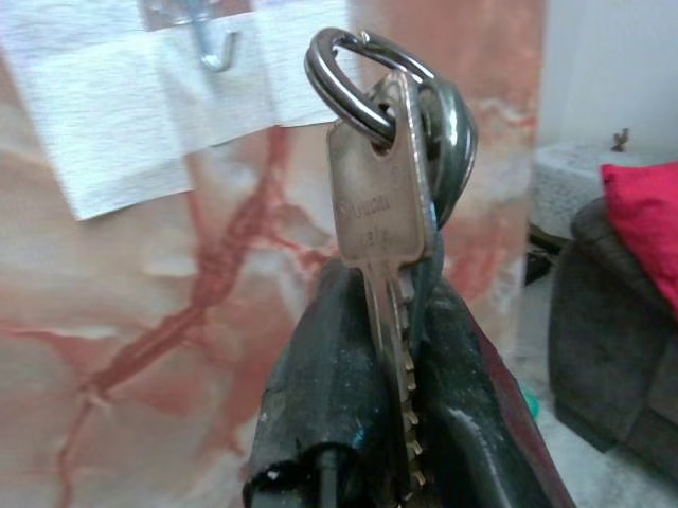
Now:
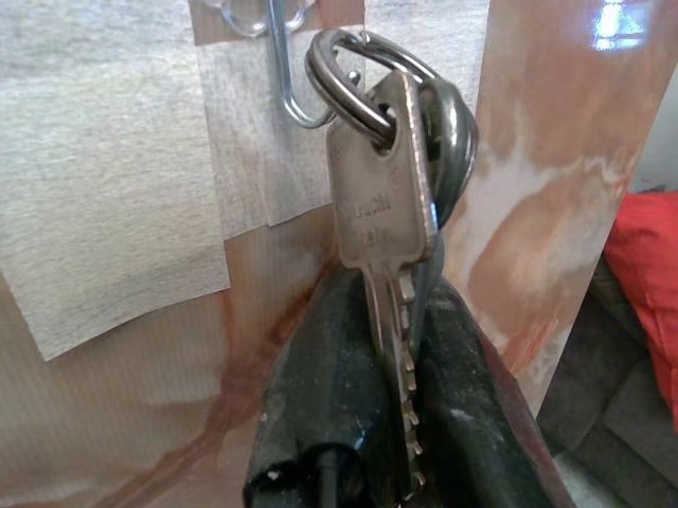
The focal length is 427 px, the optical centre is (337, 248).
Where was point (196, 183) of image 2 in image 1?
[160, 116]
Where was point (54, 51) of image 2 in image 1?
[70, 40]
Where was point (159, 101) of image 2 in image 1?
[130, 65]
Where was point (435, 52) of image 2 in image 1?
[314, 25]
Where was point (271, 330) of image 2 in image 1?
[228, 227]
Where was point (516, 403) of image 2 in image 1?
on the gripper
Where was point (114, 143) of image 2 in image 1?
[107, 90]
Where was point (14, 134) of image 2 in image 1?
[53, 86]
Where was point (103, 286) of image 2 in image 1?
[109, 182]
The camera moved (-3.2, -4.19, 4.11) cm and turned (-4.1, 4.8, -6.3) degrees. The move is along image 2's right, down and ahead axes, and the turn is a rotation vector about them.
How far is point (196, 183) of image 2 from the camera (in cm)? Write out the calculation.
In image 1: (160, 116)
Lens distortion: small
Corrected for the turn = (160, 116) rotated by (4.1, -4.8, 6.3) degrees = (130, 54)
Parallax in y = 54 - 183 = -129 px
Pixels from centre = 54 - 248 = -194 px
Depth = (focal length * move down - pixels from centre * move ahead) / parallax = (427 * (-4.19) - (-194) * 4.11) / (-129) = (-1789.13 - (-797.34)) / (-129) = -991.79 / (-129) = 7.7 cm
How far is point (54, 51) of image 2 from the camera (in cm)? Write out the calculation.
In image 1: (70, 40)
Lens distortion: small
Corrected for the turn = (70, 40) rotated by (4.1, -4.8, 6.3) degrees = (34, -46)
Parallax in y = -46 - 51 = -97 px
Pixels from centre = -46 - 248 = -294 px
Depth = (focal length * move down - pixels from centre * move ahead) / parallax = (427 * (-4.19) - (-294) * 4.11) / (-97) = (-1789.13 - (-1208.34)) / (-97) = -580.79 / (-97) = 6.0 cm
